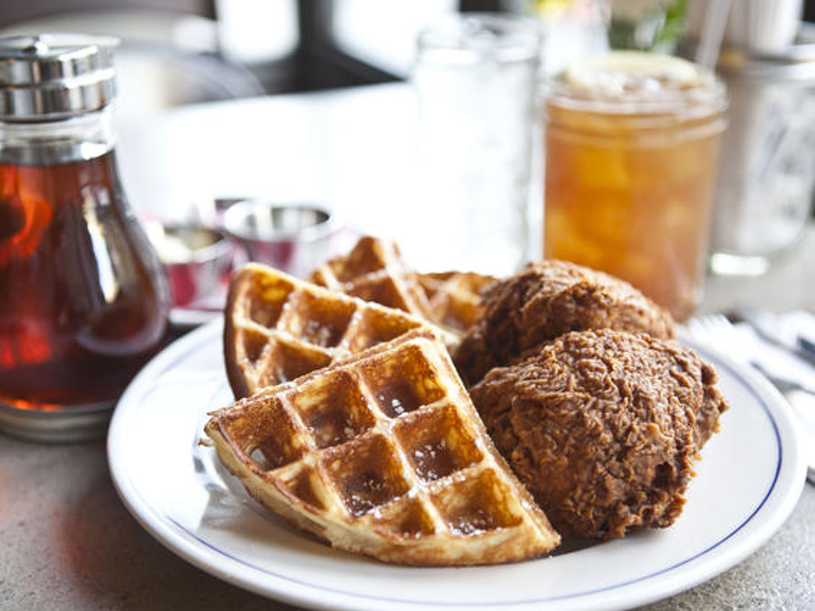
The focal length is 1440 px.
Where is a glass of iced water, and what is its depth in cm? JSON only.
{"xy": [475, 140], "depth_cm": 72.2}
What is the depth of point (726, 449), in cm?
51.4
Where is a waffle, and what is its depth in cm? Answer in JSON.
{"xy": [384, 462], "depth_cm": 49.0}
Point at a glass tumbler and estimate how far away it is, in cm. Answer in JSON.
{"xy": [634, 170], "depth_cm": 64.2}
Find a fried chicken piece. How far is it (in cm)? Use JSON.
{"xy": [602, 427], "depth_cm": 47.2}
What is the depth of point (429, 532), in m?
0.459
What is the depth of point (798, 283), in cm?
72.0
